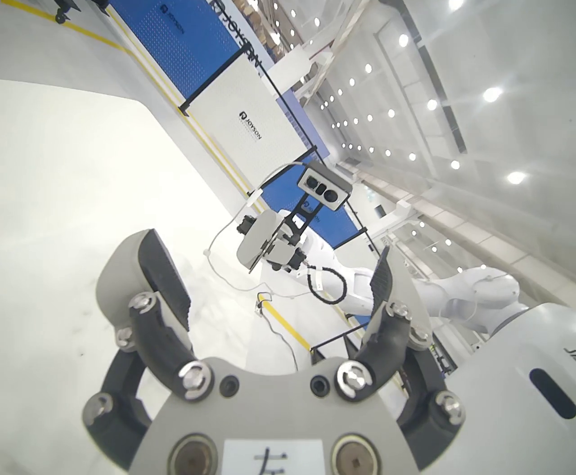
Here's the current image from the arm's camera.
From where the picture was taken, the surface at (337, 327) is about 3.63 metres away.
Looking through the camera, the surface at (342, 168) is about 7.42 metres away.
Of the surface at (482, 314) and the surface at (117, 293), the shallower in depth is the surface at (117, 293).
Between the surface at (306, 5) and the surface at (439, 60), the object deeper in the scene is the surface at (306, 5).
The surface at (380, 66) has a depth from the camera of 4.57 metres.
